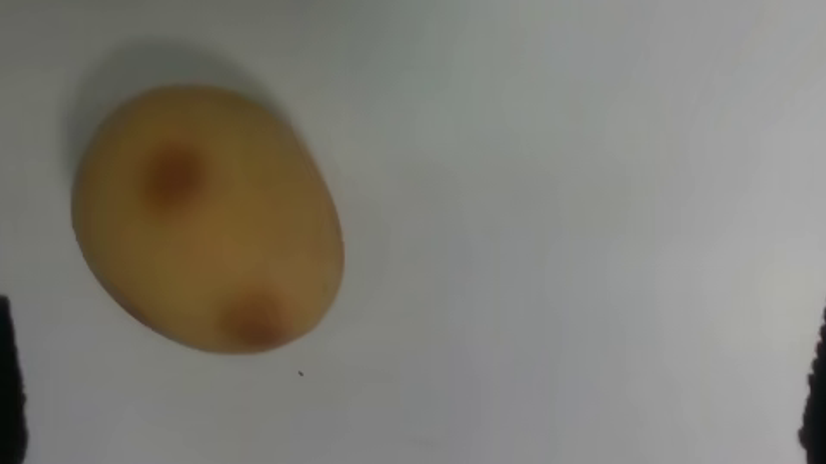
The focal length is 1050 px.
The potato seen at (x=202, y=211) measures 0.061m across.
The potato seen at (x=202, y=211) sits 0.249m from the camera.
